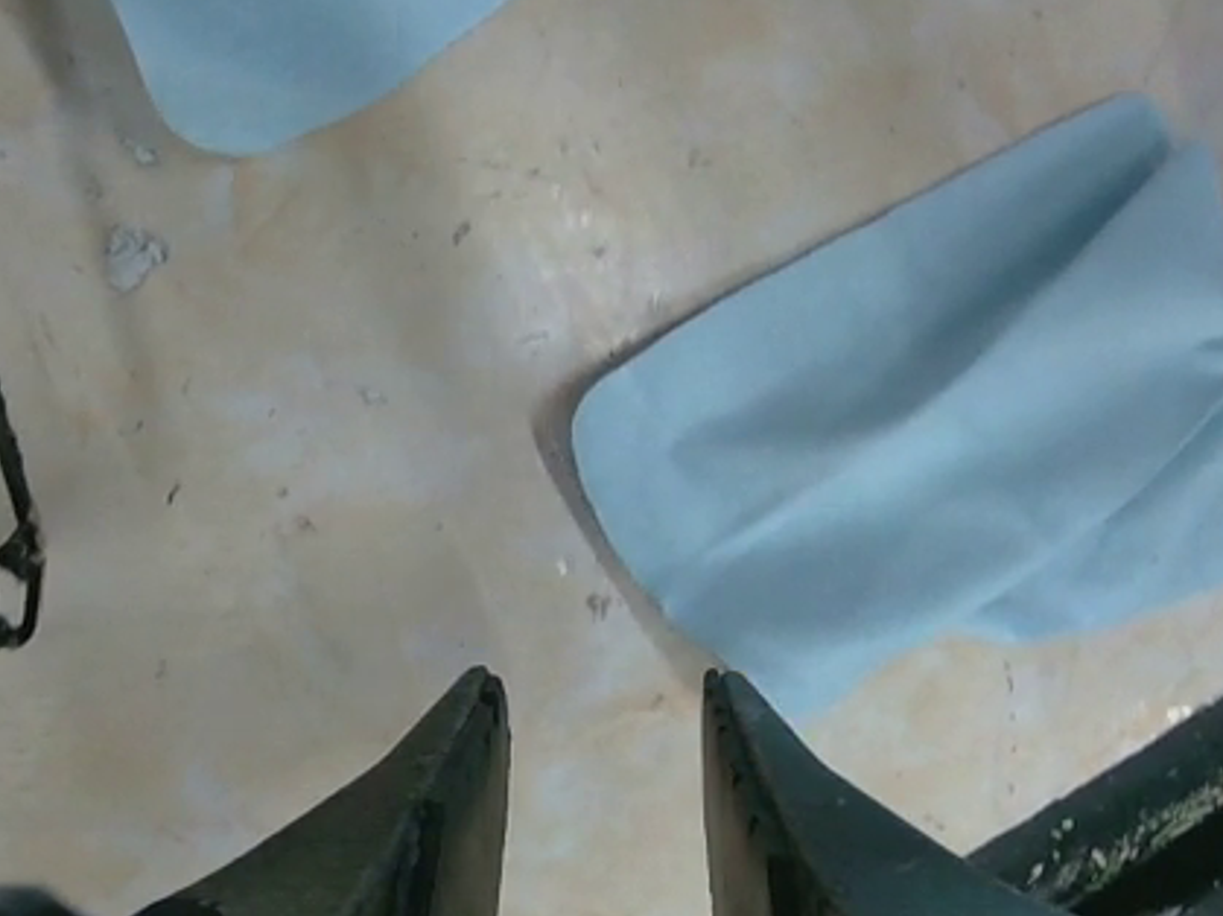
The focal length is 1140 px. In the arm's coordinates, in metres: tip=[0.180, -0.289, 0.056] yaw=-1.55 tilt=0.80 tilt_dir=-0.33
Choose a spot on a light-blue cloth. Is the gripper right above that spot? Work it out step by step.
Light-blue cloth: pixel (988, 421)
Where the gripper would land: (519, 637)
Gap right in the image ≈ 0.088 m
Gap up in the image ≈ 0.035 m
Image right, in the arm's axes = (cos(yaw), sin(yaw)) = (cos(-1.55), sin(-1.55)) = (0.021, -1.000)
Image up, in the arm's axes = (-sin(yaw), cos(yaw)) = (1.000, 0.021)
Move = gap right × image right + gap up × image up = 0.088 × (0.021, -1.000) + 0.035 × (1.000, 0.021) = (0.037, -0.087) m
New position = tip + move = (0.180, -0.289) + (0.037, -0.087) = (0.217, -0.376) m
Length of the move = √(0.037² + (-0.087)²) = 0.095 m
Lined up (within 0.02 m)? 0.095 ≥ 0.02, so no
